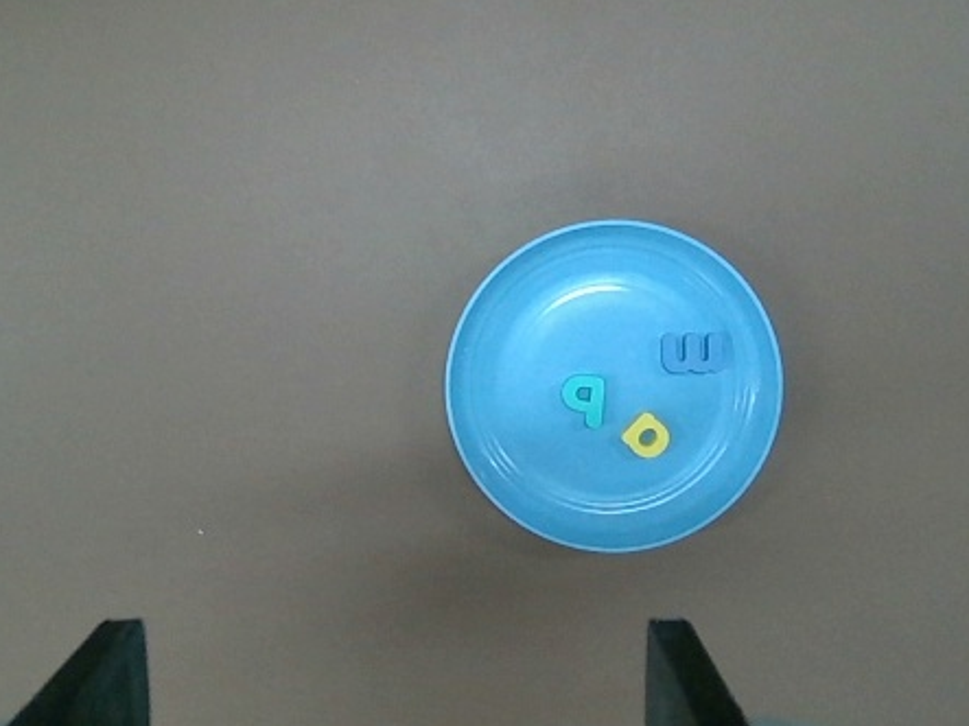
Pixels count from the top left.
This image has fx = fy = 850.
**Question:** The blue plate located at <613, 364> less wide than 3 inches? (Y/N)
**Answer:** N

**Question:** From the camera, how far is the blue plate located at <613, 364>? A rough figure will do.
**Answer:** 20 inches

